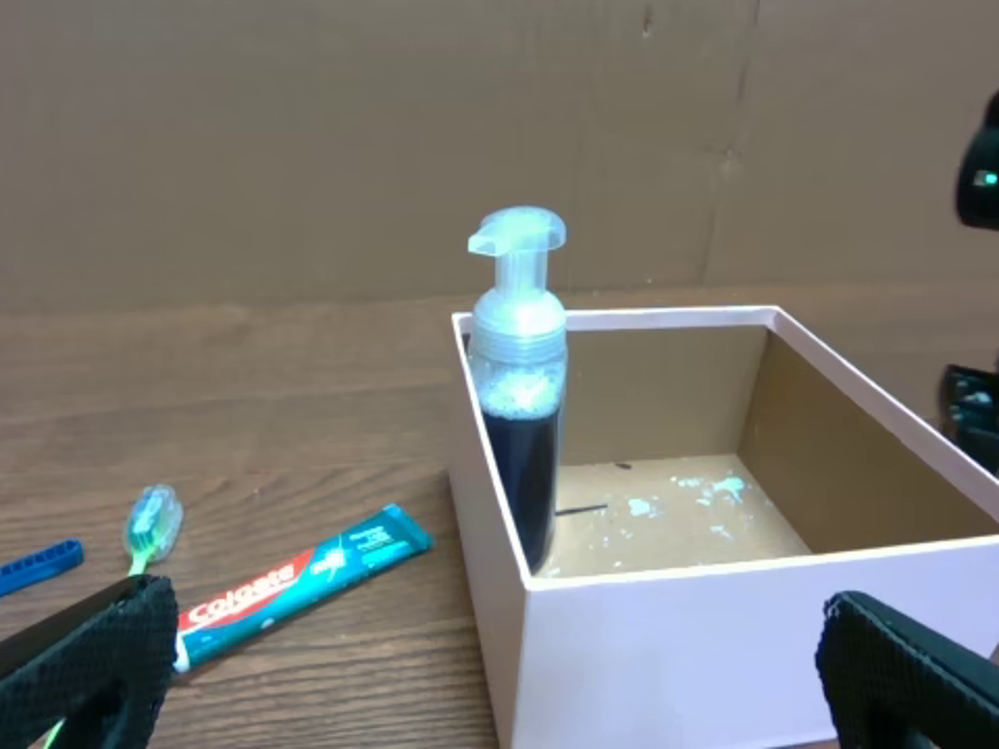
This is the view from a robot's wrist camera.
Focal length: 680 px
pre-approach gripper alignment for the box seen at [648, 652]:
49 millimetres to the right / 100 millimetres down
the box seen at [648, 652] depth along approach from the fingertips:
83 millimetres
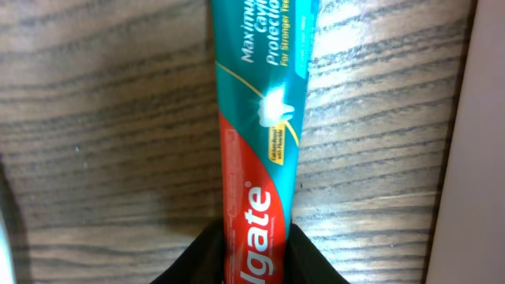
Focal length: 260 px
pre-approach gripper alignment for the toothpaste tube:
4 millimetres to the right / 70 millimetres up
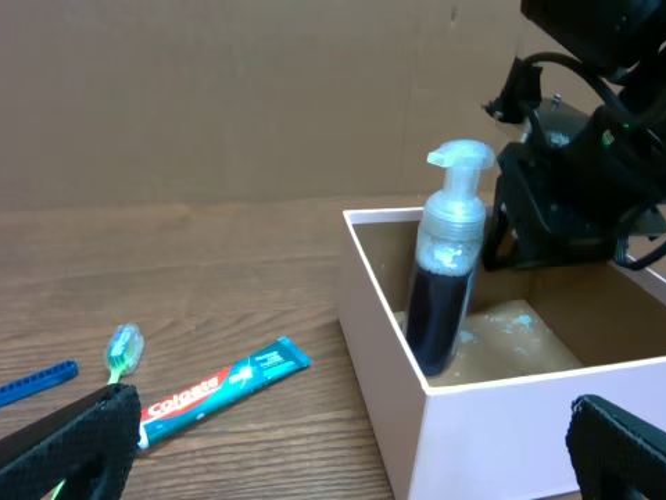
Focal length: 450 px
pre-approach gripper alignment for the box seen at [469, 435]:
57 millimetres to the right / 101 millimetres down
